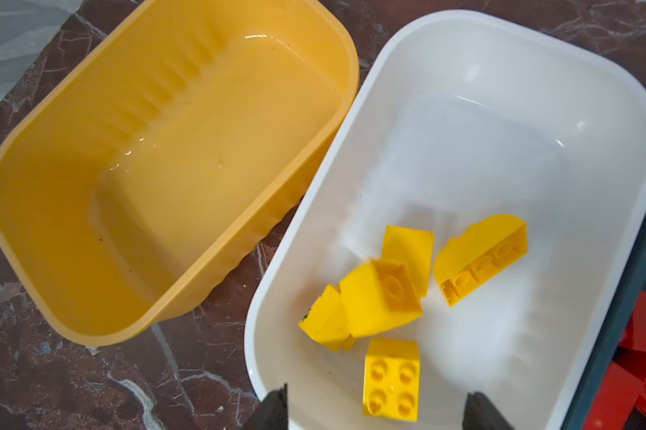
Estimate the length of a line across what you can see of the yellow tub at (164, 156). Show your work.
Physical span ≈ 24.5 cm
Edge pixels: (29, 293), (319, 3)
Span in pixels = √((319 - 29)² + (293 - 3)²) = 410 px
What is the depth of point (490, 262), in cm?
21.0
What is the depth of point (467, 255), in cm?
19.9
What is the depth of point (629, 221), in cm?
16.1
